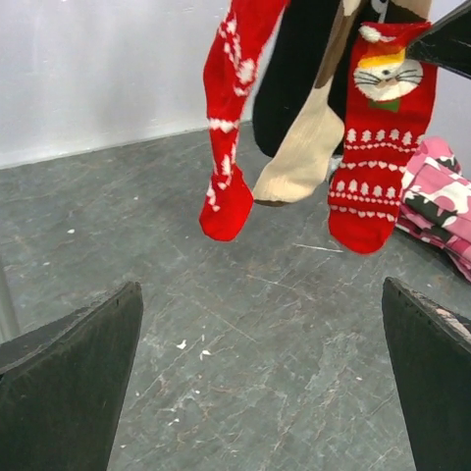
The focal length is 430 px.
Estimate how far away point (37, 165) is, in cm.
57.7
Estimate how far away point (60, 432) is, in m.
0.089
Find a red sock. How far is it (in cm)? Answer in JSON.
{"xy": [389, 105], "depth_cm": 39.7}
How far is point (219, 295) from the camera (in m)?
0.478
